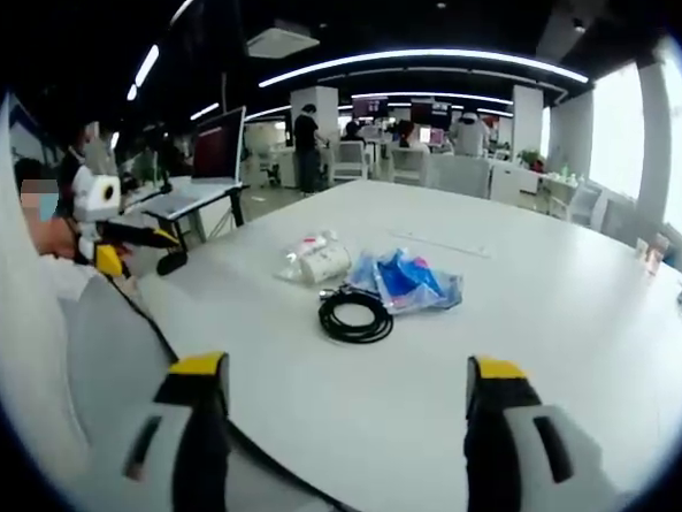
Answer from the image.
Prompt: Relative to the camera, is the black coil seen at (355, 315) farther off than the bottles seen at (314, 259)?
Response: No

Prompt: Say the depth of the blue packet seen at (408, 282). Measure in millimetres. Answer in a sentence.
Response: Seen from the camera, the blue packet seen at (408, 282) lies at a depth of 390mm.

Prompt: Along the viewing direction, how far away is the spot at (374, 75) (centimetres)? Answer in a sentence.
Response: The camera sees the spot at (374, 75) at a depth of 461.1cm.

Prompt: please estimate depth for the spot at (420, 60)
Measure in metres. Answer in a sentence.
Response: In this image, the depth of the spot at (420, 60) is roughly 3.510m.

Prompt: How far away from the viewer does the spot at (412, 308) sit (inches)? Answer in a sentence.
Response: From where the picture was taken, the spot at (412, 308) is about 14.5in away.

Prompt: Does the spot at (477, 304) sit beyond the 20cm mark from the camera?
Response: Yes

